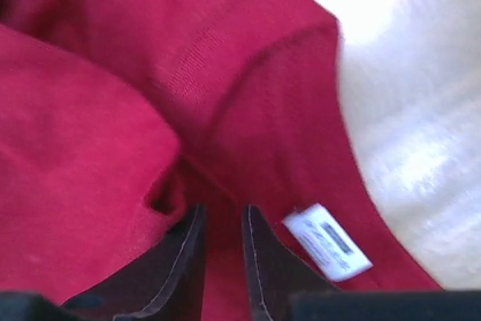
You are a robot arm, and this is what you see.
Q: Tell me which way, left or right, the TCP should go for the red cloth near x=96, y=62.
A. left B. right
A: A.
Q: How much reach is still needed along the approach axis to get level with the red cloth near x=96, y=62?
A. 1.8 centimetres B. 3.8 centimetres
A: B.
